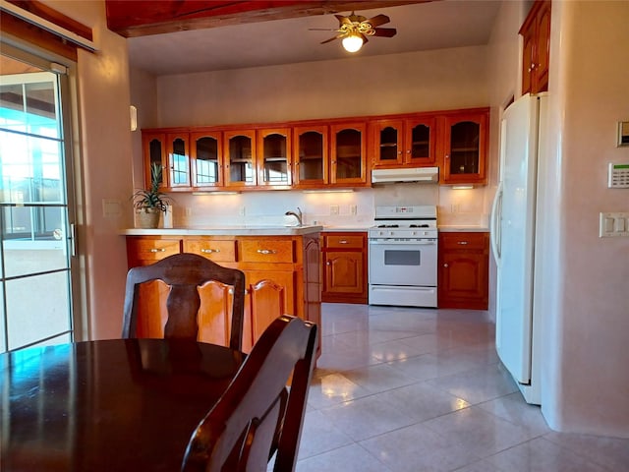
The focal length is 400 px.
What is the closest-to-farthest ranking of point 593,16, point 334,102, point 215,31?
point 593,16
point 215,31
point 334,102

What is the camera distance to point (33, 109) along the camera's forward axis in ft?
7.08

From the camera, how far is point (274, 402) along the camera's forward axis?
21.7 inches

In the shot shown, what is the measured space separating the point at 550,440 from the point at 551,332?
1.64 feet

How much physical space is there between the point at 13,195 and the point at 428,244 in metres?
3.58

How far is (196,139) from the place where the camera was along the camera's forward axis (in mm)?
5109

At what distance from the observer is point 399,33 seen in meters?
4.18

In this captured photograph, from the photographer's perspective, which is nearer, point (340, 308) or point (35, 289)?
point (35, 289)

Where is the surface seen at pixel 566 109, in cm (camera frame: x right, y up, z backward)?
(120, 60, -189)

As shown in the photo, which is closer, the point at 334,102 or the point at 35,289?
the point at 35,289

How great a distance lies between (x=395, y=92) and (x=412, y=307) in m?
2.56

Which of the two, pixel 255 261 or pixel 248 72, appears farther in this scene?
pixel 248 72

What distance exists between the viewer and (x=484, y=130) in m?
4.28

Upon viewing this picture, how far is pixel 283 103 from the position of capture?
5156mm

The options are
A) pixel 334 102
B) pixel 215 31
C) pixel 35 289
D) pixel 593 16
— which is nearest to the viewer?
pixel 593 16

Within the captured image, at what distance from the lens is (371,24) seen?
10.9 feet

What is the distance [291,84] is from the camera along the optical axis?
201 inches

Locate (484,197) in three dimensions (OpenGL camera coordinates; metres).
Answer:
(1.95, 0.45, -4.56)

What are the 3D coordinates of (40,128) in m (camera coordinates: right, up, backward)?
(-1.52, 0.60, -2.21)

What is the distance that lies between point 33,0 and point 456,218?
4.24m

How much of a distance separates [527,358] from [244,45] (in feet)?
13.4

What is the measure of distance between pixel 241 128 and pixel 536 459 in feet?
14.6

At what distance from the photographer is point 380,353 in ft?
9.91
